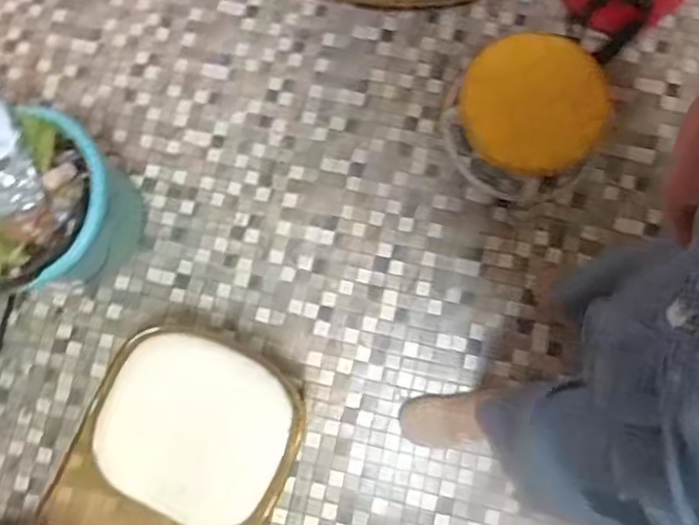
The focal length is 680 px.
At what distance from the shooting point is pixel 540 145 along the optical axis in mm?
1175

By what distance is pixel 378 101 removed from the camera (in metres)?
1.360

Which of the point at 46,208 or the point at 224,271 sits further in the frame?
the point at 224,271

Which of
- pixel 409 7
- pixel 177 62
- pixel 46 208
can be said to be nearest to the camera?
pixel 46 208

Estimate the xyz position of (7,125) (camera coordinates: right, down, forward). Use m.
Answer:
(-0.558, -0.226, 1.090)

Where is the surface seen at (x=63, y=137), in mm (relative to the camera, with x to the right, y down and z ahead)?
(-483, -213, 1132)

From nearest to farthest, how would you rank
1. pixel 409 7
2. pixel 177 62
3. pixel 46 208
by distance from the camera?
pixel 46 208 → pixel 409 7 → pixel 177 62

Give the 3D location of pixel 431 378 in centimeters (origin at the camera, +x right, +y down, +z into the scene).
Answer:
(15.3, 21.3, 129.7)

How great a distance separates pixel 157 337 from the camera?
3.663 feet

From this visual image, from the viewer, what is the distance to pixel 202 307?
1330 mm

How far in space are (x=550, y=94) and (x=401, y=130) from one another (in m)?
0.310

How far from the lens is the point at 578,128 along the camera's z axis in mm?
1164

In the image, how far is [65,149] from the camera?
1.135 metres

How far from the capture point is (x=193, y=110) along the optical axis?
1.375m

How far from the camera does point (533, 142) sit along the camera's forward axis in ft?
3.850

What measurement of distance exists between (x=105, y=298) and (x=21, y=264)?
1.011 feet

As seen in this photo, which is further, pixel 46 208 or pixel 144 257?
pixel 144 257

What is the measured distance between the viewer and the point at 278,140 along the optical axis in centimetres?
135.8

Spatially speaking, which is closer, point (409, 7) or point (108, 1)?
point (409, 7)

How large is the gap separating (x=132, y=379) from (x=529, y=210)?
0.767 meters

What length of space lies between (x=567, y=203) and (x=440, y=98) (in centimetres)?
32.1

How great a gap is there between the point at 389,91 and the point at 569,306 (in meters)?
0.543

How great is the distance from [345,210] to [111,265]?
0.473 meters
